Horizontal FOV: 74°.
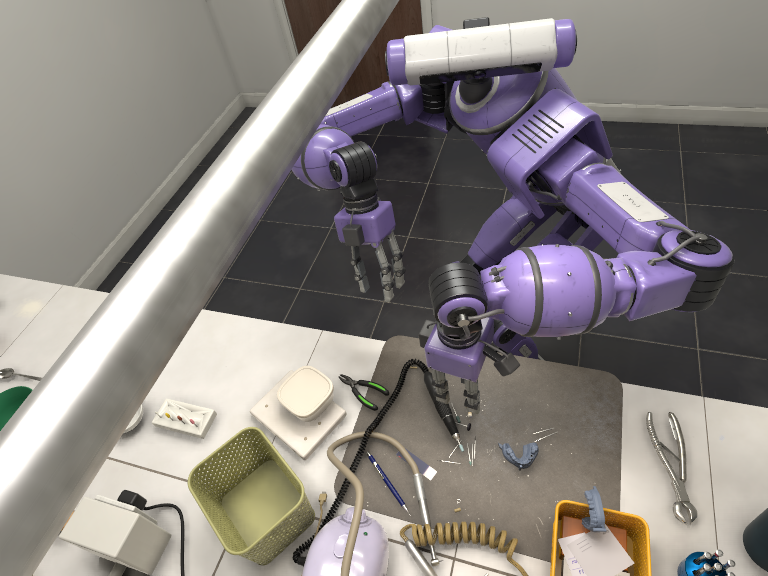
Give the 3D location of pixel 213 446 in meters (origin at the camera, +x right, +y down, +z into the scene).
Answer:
(-0.349, 0.325, 1.053)

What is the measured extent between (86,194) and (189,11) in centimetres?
124.9

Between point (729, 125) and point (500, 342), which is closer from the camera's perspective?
point (500, 342)

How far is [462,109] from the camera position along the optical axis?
1063 mm

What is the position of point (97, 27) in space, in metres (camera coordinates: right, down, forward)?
(-1.309, -1.190, 2.349)

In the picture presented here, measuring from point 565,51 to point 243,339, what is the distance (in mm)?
904

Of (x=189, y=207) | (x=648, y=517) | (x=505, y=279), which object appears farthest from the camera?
(x=648, y=517)

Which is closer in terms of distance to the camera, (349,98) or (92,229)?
(92,229)

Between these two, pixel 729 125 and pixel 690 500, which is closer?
pixel 690 500

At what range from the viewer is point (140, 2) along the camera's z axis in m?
2.56

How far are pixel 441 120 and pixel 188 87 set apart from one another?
223.0 cm

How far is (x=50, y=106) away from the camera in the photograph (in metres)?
2.19

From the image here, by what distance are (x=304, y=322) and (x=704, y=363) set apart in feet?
5.04

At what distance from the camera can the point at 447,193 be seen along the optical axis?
103.42 inches

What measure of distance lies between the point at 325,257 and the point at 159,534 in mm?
1649

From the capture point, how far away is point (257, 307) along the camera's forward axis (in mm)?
2303

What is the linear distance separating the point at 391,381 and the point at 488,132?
555 millimetres

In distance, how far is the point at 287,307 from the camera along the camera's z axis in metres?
2.28

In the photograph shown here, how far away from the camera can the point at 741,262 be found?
6.882ft

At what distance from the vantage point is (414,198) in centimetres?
263.7

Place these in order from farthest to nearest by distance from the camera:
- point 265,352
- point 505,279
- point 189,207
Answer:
point 265,352 > point 505,279 > point 189,207

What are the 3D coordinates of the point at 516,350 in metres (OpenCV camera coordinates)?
(0.410, 0.193, 1.589)

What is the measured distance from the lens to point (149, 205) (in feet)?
9.13
